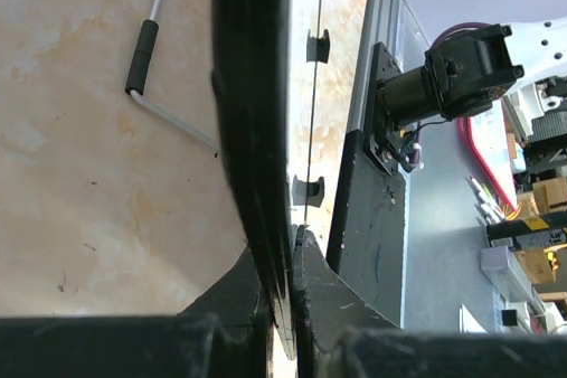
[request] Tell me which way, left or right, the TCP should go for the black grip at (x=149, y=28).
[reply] Left.
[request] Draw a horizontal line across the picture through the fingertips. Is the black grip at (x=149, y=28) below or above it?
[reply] Above.
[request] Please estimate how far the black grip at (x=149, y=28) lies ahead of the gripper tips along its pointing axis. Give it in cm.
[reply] 17 cm.
